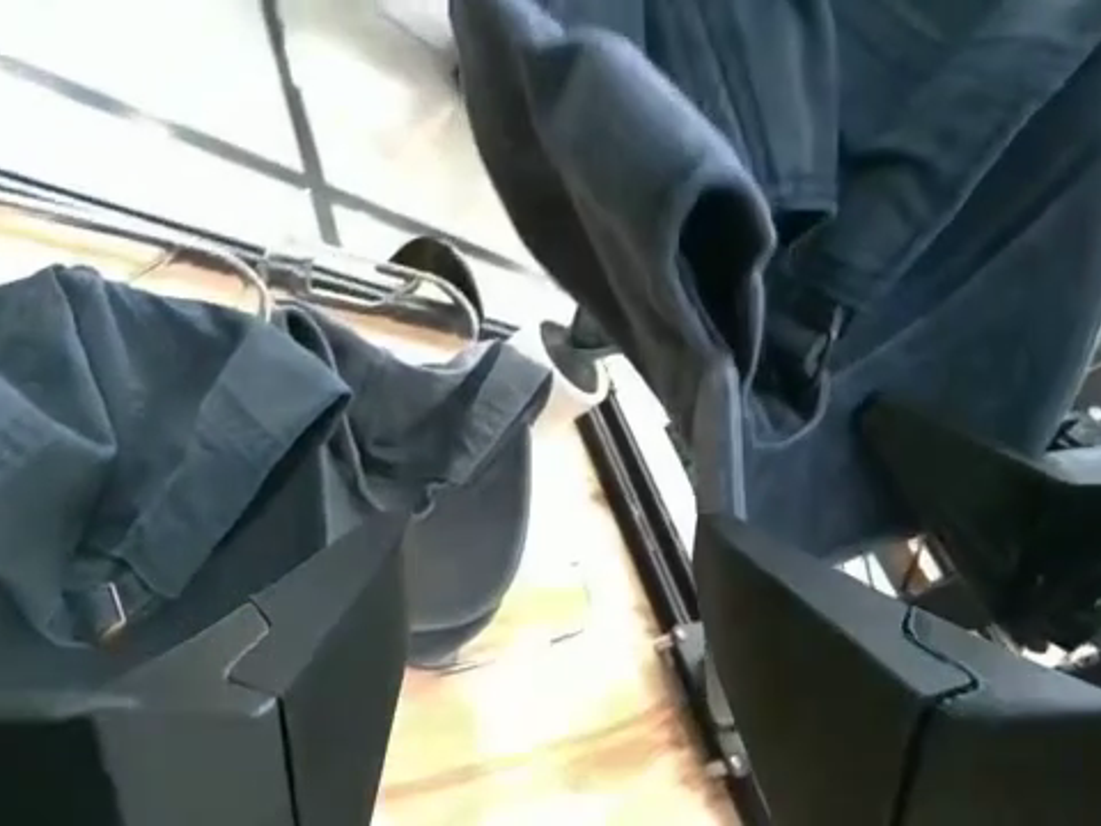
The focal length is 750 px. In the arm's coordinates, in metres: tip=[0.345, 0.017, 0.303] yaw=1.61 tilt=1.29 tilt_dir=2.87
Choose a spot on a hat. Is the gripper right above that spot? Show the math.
Hat: pixel (840, 255)
Where the gripper would land: below the picture
Error right in the picture ≈ 0.075 m
Error up in the picture ≈ 0.116 m
Picture right, in the arm's axes = (cos(yaw), sin(yaw)) = (cos(1.61), sin(1.61)) = (-0.039, 0.999)
Picture up, in the arm's axes = (-sin(yaw), cos(yaw)) = (-0.999, -0.039)
Move = error right × picture right + error up × picture up = 0.075 × (-0.039, 0.999) + 0.116 × (-0.999, -0.039) = (-0.119, 0.070) m
Goal = tip + move = (0.345, 0.017) + (-0.119, 0.070) = (0.226, 0.087) m
Length of the move = √((-0.119)² + 0.070²) = 0.138 m
Lined up (within 0.02 m)? 0.138 ≥ 0.02, so no
